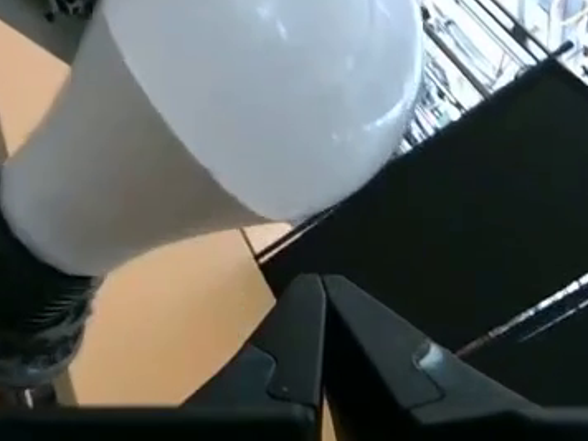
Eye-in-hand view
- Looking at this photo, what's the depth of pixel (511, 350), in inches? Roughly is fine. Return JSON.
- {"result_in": 43}
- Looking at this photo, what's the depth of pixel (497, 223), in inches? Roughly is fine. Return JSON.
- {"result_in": 47}
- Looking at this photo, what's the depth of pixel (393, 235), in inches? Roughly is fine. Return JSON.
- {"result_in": 51}
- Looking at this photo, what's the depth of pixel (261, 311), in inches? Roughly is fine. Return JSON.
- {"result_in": 45}
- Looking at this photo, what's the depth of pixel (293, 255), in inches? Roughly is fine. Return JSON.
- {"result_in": 54}
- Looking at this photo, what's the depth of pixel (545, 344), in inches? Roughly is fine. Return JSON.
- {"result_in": 42}
